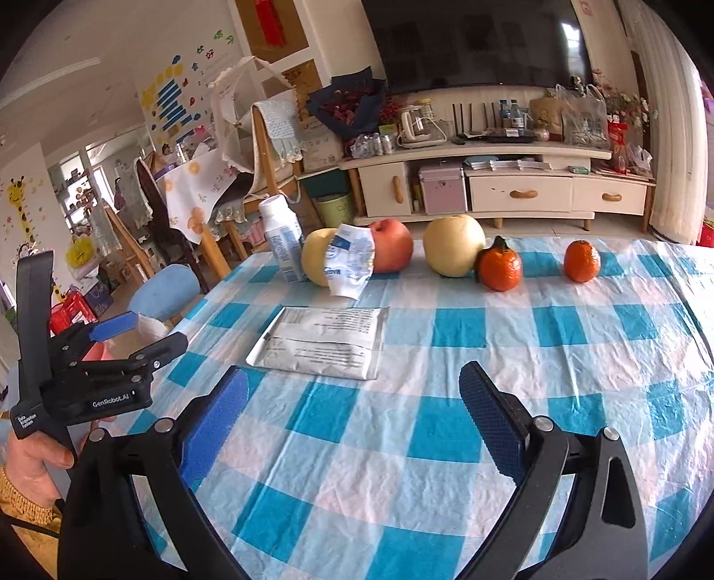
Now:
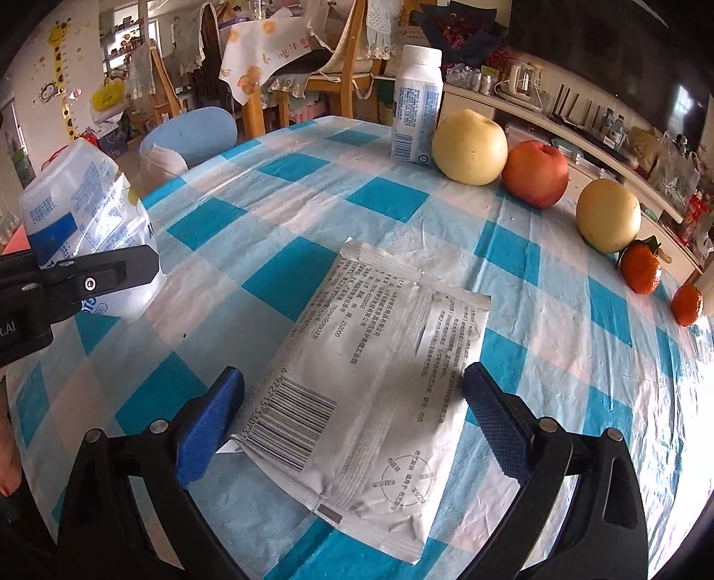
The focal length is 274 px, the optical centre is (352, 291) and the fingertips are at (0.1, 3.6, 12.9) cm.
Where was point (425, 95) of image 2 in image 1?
[284, 236]
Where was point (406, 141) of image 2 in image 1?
[289, 270]
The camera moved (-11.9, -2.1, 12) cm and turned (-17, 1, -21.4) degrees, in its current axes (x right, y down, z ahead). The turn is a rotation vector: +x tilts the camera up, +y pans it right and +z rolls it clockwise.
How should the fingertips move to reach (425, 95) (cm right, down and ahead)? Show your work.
Match in image 1: (284, 236)
Lens distortion: too large to triangulate
Estimated depth ≈ 21.0 cm
Right of the camera ≈ 7.1 cm
Down from the camera ≈ -19.0 cm
From the fingertips = (right, down, depth) − fingertips = (7.1, -19.0, 21.0) − (0.1, 3.6, 12.9) = (7.0, -22.6, 8.1) cm
Between the fingers? no
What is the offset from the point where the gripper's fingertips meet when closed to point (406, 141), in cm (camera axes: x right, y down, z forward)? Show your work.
Match in image 1: (289, 270)
Lens distortion: too large to triangulate
Estimated depth ≈ 25.6 cm
Right of the camera ≈ 5.7 cm
Down from the camera ≈ -15.9 cm
From the fingertips = (right, down, depth) − fingertips = (5.7, -15.9, 25.6) − (0.1, 3.6, 12.9) = (5.6, -19.5, 12.7) cm
Between the fingers? no
